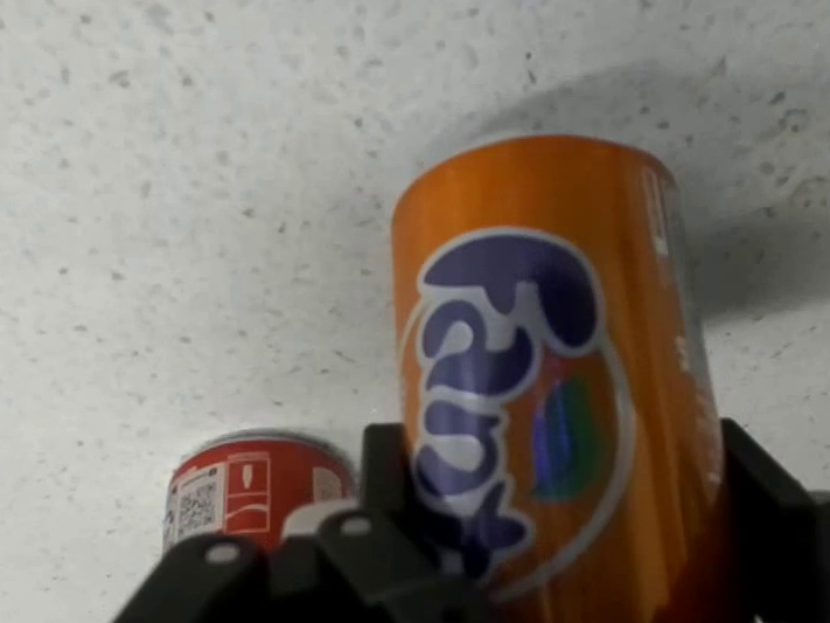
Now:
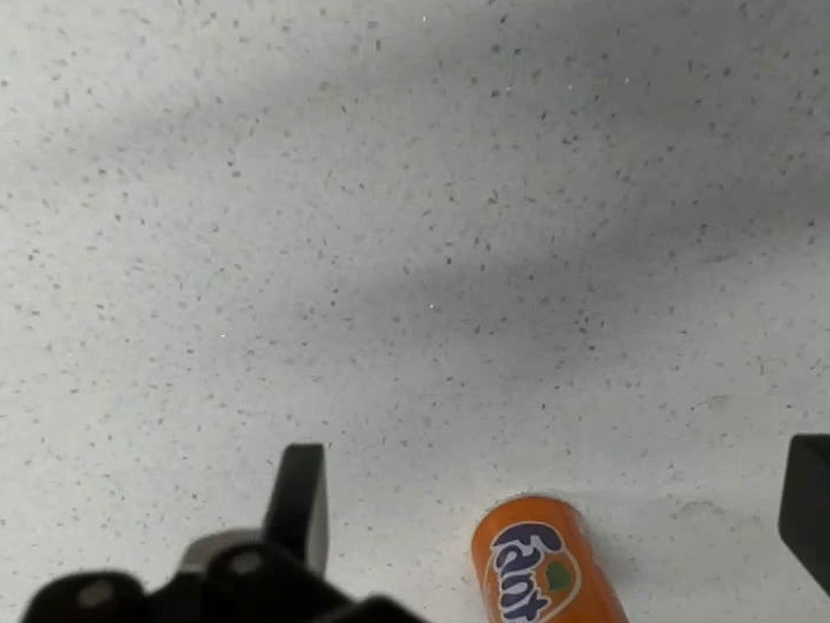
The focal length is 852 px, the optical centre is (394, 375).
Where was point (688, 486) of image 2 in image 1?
[810, 144]
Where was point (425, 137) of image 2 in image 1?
out of view
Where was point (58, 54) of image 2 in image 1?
out of view
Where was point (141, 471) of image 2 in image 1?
out of view
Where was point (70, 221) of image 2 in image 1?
out of view
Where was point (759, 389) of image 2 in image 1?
out of view
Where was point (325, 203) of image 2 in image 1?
out of view
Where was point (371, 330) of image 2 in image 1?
out of view
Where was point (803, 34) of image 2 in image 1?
out of view
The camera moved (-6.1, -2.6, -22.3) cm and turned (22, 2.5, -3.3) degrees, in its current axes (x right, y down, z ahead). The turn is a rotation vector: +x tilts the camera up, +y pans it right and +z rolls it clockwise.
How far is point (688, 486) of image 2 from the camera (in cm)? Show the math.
Match in image 1: (810, 144)
Lens distortion: small
Without the rotation = (810, 144) rotated by (-22, -2.5, 3.3) degrees = (759, 500)
Disparity in x = 759 - 688 = 71 px
Pixels from centre = 759 - 394 = 365 px
Depth = (focal length * move right - pixels from centre * move ahead) / disparity = (852 * (-6.1) - 365 * (-22.3)) / 71 = (-5197.2 - (-8139.5)) / 71 = 2942.3 / 71 = 41.4 cm
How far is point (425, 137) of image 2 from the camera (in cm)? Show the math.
Match in image 1: out of view, so can't triangulate
Estimated depth ≈ 32.0 cm
